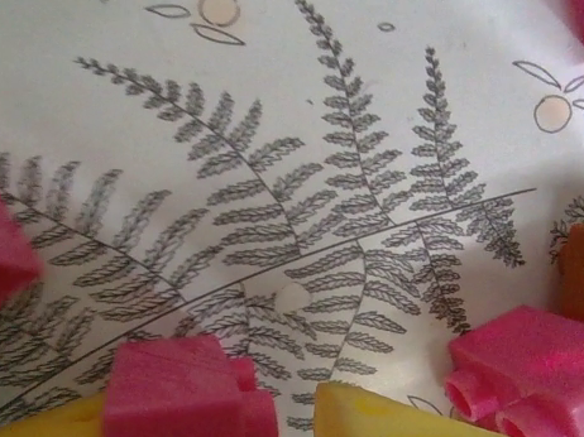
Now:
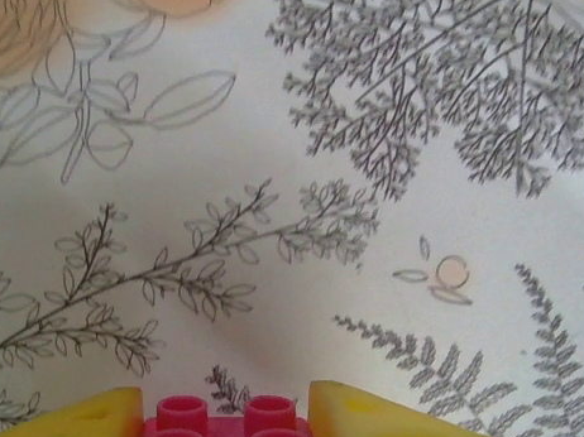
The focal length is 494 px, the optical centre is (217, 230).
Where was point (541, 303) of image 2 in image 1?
[328, 45]
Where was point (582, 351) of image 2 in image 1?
[379, 101]
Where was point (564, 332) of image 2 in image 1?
[357, 79]
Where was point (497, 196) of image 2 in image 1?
out of view
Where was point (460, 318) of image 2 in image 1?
[232, 62]
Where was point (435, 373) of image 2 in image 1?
[205, 125]
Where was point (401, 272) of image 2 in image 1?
[156, 6]
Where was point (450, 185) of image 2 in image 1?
out of view
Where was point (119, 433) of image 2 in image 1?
on the gripper
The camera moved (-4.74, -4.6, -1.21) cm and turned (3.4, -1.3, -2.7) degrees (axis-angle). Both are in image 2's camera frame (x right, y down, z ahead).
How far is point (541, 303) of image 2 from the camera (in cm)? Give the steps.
Same point in image 1: (328, 45)
Lens distortion: small
Without the rotation = (328, 45) rotated by (-3.4, 1.3, 2.7) degrees = (345, 82)
Shift in y = 82 - 303 = -221 px
Pixels from centre = 82 - 230 = -148 px
Depth = (focal length * move down - pixels from centre * move ahead) / shift = (494 * (-4.6) - (-148) * (-1.21)) / (-221) = (-2272.4 - 179.08) / (-221) = -2451.48 / (-221) = 11.1 cm
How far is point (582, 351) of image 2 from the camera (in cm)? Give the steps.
Same point in image 1: (379, 101)
Lens distortion: small
Without the rotation = (379, 101) rotated by (-3.4, 1.3, 2.7) degrees = (394, 139)
Shift in y = 139 - 351 = -212 px
Pixels from centre = 139 - 230 = -91 px
Depth = (focal length * move down - pixels from centre * move ahead) / shift = (494 * (-4.6) - (-91) * (-1.21)) / (-212) = (-2272.4 - 110.11) / (-212) = -2382.51 / (-212) = 11.2 cm
